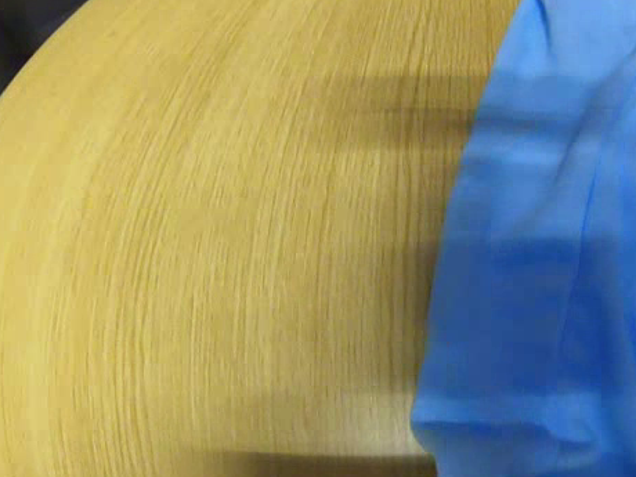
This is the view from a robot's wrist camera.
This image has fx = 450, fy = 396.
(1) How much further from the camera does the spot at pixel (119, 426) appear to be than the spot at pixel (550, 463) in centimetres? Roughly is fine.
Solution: 4
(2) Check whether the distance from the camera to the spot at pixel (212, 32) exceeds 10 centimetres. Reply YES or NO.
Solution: YES
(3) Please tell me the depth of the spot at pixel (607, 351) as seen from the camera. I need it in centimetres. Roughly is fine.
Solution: 12
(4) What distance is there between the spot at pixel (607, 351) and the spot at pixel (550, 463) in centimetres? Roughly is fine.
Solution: 5
